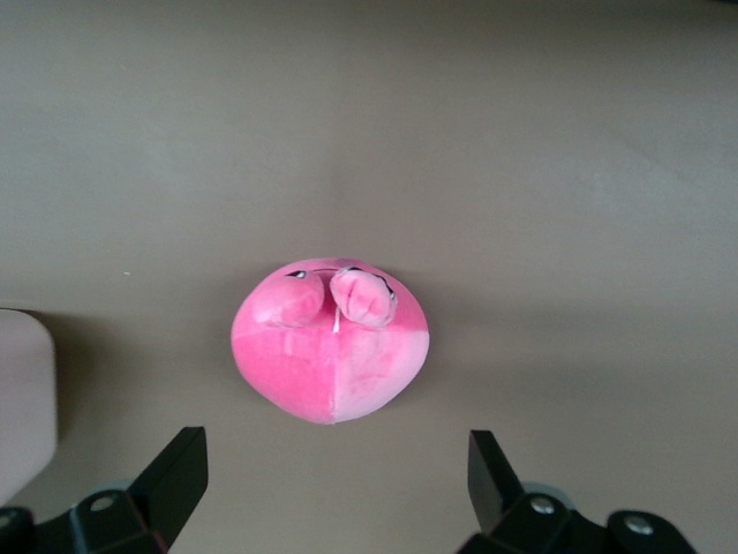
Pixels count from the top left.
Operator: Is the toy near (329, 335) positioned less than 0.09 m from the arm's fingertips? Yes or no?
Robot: no
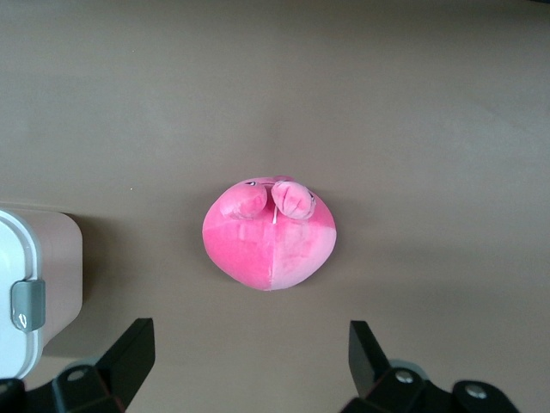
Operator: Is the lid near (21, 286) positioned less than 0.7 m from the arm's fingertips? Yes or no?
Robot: yes
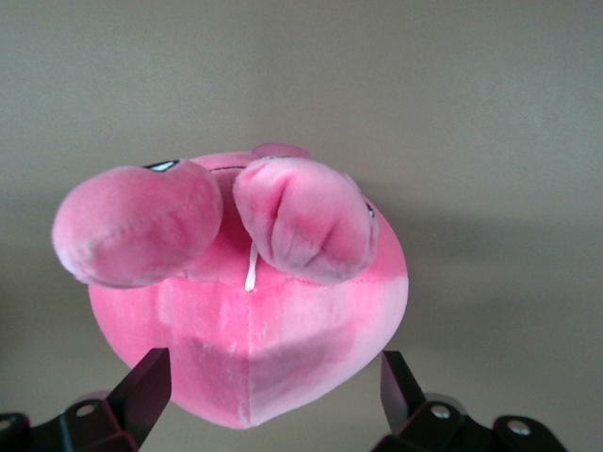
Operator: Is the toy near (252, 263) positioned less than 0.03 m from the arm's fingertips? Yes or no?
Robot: no
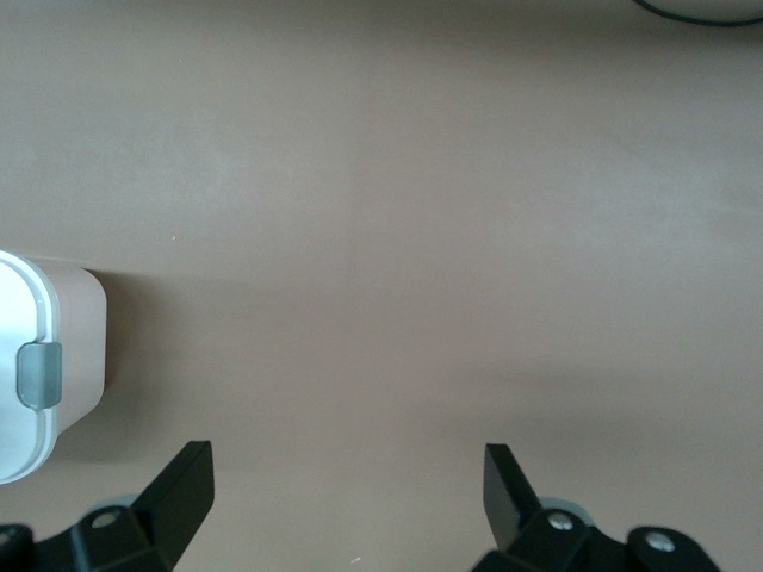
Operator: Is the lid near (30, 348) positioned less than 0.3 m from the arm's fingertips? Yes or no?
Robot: no
